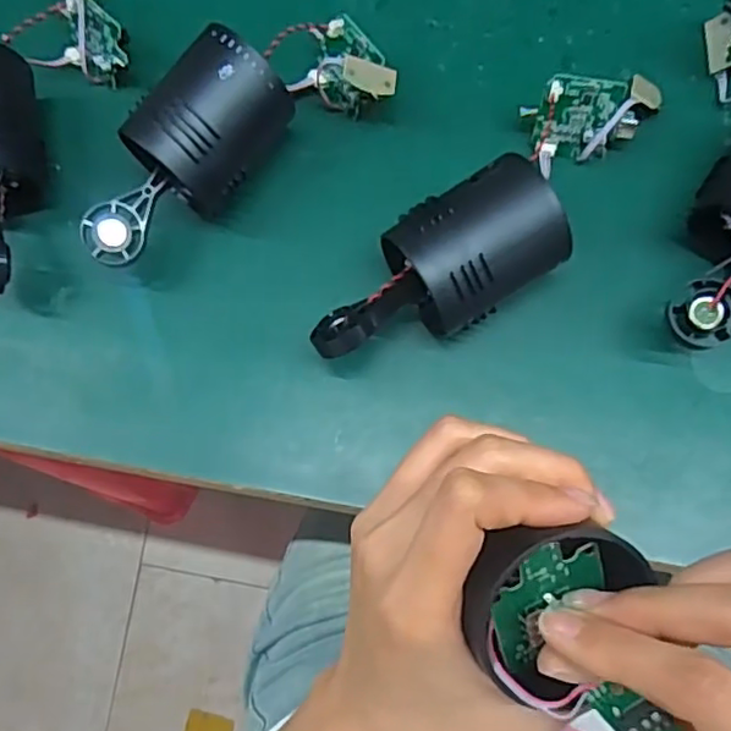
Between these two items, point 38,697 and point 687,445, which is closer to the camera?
point 687,445

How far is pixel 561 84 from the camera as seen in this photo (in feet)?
1.151

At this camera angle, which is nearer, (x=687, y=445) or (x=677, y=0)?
(x=687, y=445)

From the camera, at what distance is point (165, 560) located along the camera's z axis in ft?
3.502

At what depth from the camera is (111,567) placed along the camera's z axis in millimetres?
1075

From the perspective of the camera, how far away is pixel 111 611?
1.061m

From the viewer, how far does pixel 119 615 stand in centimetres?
106.1

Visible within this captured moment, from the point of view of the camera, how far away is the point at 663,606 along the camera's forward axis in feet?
0.599

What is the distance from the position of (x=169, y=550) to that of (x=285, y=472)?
807 millimetres

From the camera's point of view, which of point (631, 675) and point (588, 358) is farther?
point (588, 358)

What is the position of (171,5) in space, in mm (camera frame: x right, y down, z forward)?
(-106, -193, 402)

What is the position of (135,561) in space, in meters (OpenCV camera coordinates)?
(-0.364, 0.310, 1.078)

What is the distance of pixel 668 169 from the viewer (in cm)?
36.4

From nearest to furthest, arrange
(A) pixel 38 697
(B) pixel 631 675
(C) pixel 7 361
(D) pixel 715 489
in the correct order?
(B) pixel 631 675 → (D) pixel 715 489 → (C) pixel 7 361 → (A) pixel 38 697

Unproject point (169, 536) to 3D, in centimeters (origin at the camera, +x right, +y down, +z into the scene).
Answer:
(-30.5, 26.5, 106.7)

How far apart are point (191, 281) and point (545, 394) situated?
18.4 centimetres

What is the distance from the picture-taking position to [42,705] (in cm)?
103.0

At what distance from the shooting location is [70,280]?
0.369 meters

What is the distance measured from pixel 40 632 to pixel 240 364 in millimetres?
936

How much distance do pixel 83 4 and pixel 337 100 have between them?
0.454 ft

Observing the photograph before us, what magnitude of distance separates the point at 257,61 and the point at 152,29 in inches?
4.17

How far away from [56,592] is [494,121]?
1.012 meters

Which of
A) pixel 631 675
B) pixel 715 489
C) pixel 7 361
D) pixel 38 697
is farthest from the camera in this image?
pixel 38 697
